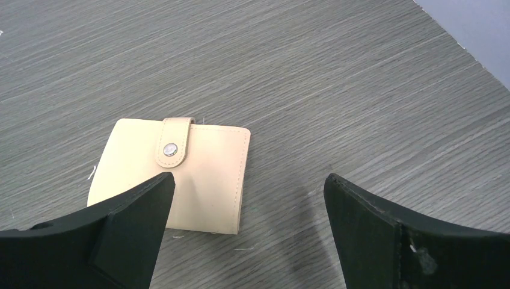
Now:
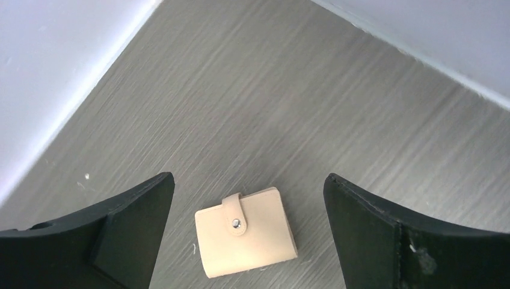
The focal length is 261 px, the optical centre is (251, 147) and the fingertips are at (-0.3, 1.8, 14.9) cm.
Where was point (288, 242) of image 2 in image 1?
[232, 208]
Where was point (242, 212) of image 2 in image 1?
[185, 140]
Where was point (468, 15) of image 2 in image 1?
out of view
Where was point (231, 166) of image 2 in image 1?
[199, 89]
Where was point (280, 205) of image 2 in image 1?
[244, 150]
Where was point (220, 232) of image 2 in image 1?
[140, 152]
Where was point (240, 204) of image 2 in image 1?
[189, 130]
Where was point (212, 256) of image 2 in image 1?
[110, 177]
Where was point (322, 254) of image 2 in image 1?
[273, 246]
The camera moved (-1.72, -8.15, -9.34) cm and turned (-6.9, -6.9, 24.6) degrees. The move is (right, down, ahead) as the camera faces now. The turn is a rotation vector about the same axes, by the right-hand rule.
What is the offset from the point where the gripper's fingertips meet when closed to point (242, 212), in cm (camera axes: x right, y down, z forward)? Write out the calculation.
In image 1: (185, 140)
Lens distortion: small
Without the rotation = (185, 140) rotated by (6.9, 6.9, -24.6) degrees = (213, 131)
Shift in y = 131 - 212 = -81 px
Pixels from centre = 131 - 147 = -16 px
Depth = (focal length * move down - pixels from centre * move ahead) / shift = (261 * (-8.15) - (-16) * (-9.34)) / (-81) = (-2127.15 - 149.44) / (-81) = -2276.59 / (-81) = 28.1 cm
Right of the camera = (x - centre x) * depth / focal length = (242 - 251) * 28.1 / 261 = -1.0 cm
Down from the camera = (y - centre y) * depth / focal length = (212 - 147) * 28.1 / 261 = 7.0 cm
From the fingertips = (right, down, depth) - fingertips = (-1.0, 7.0, 28.1) - (-0.3, 1.8, 14.9) = (-0.7, 5.2, 13.2) cm
Between the fingers? no
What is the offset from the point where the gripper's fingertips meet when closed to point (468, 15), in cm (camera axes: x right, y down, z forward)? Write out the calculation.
In image 1: out of view, so can't triangulate
Depth by eye: about 21.7 cm
Right of the camera: about 18.3 cm
Down from the camera: about -11.1 cm
From the fingertips = (right, down, depth) - fingertips = (18.3, -11.1, 21.7) - (-0.3, 1.8, 14.9) = (18.6, -12.9, 6.8) cm
Between the fingers? no
